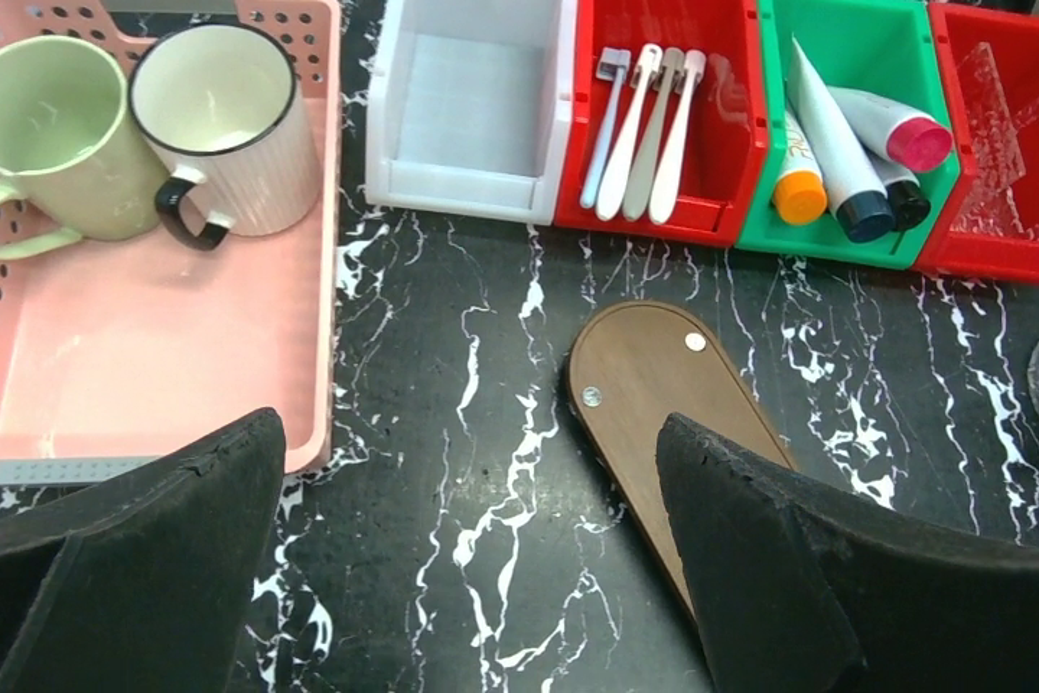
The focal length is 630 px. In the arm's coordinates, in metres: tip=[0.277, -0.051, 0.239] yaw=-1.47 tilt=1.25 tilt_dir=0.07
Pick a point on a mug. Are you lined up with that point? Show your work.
Mug: pixel (217, 100)
Going straight down, the gripper lands at: (442, 526)
Error right in the picture ≈ -0.137 m
Error up in the picture ≈ 0.227 m
Picture right, in the arm's axes = (cos(yaw), sin(yaw)) = (cos(-1.47), sin(-1.47)) = (0.101, -0.995)
Picture up, in the arm's axes = (-sin(yaw), cos(yaw)) = (0.995, 0.101)
Move = error right × picture right + error up × picture up = -0.137 × (0.101, -0.995) + 0.227 × (0.995, 0.101) = (0.212, 0.159) m
Target = tip + move = (0.277, -0.051) + (0.212, 0.159) = (0.489, 0.108) m
Length of the move = √(0.212² + 0.159²) = 0.265 m
Lined up (within 0.02 m)? 0.265 ≥ 0.02, so no
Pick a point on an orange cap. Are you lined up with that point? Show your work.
Orange cap: pixel (798, 195)
Going straight down, the gripper lands at: (442, 526)
Error right in the picture ≈ 0.206 m
Error up in the picture ≈ 0.183 m
Picture right, in the arm's axes = (cos(yaw), sin(yaw)) = (cos(-1.47), sin(-1.47)) = (0.101, -0.995)
Picture up, in the arm's axes = (-sin(yaw), cos(yaw)) = (0.995, 0.101)
Move = error right × picture right + error up × picture up = 0.206 × (0.101, -0.995) + 0.183 × (0.995, 0.101) = (0.203, -0.186) m
Target = tip + move = (0.277, -0.051) + (0.203, -0.186) = (0.480, -0.237) m
Length of the move = √(0.203² + (-0.186)²) = 0.275 m
Lined up (within 0.02 m)? 0.275 ≥ 0.02, so no
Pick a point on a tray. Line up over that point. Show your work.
Tray: pixel (68, 360)
Going straight down, the gripper lands at: (442, 526)
Error right in the picture ≈ -0.225 m
Error up in the picture ≈ 0.092 m
Picture right, in the arm's axes = (cos(yaw), sin(yaw)) = (cos(-1.47), sin(-1.47)) = (0.101, -0.995)
Picture up, in the arm's axes = (-sin(yaw), cos(yaw)) = (0.995, 0.101)
Move = error right × picture right + error up × picture up = -0.225 × (0.101, -0.995) + 0.092 × (0.995, 0.101) = (0.069, 0.233) m
Target = tip + move = (0.277, -0.051) + (0.069, 0.233) = (0.346, 0.182) m
Length of the move = √(0.069² + 0.233²) = 0.243 m
Already lined up (within 0.02 m)? 0.243 ≥ 0.02, so no
